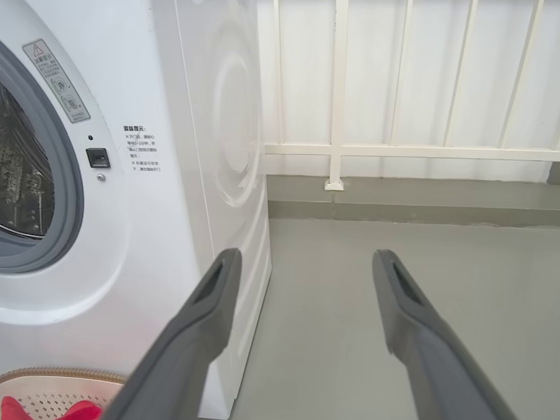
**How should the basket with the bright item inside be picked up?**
Grip it firmly by its rim and keep it level so that nothing falls out.

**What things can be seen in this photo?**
A white front-loading washing machine, a pale railing on a low curb, a grey floor, and a basket with something bright pinkish-red in it.

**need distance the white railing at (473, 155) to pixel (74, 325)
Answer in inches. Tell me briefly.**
Just about 45.5 inches.

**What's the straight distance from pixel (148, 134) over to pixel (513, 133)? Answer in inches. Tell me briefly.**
Roughly 48.6 inches in a straight line.

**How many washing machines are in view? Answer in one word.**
One

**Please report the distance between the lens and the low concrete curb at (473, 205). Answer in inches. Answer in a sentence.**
That's 41.3 inches.

